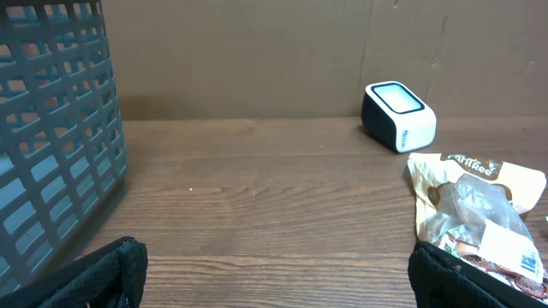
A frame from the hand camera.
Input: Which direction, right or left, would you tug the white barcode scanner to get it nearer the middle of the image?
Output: left
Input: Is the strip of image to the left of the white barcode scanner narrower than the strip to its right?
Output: no
